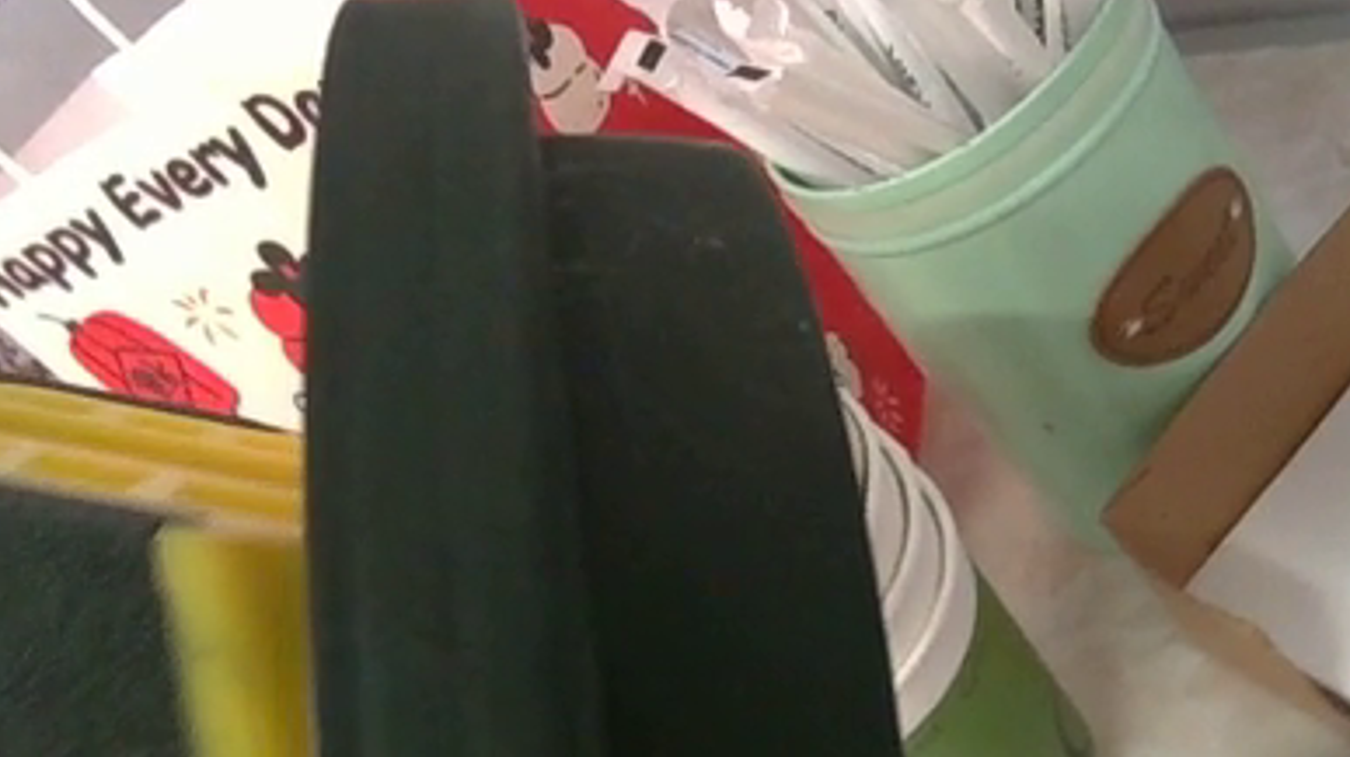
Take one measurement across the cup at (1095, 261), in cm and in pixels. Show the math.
True size: about 9.3 cm
Edges: (929, 366), (1236, 172)
Size in the image = sqrt((1236 - 929)^2 + (366 - 172)^2) = 363 px
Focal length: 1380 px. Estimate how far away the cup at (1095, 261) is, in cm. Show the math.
Depth = focal length * true size / size in the image = 1380 * 9.3 / 363 = 35.4 cm
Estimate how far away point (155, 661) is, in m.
0.083
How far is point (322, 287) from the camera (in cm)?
6.1
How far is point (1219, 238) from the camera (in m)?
0.347
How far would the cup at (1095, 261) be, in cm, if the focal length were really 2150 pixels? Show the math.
Depth = focal length * true size / size in the image = 2150 * 9.3 / 363 = 55.1 cm
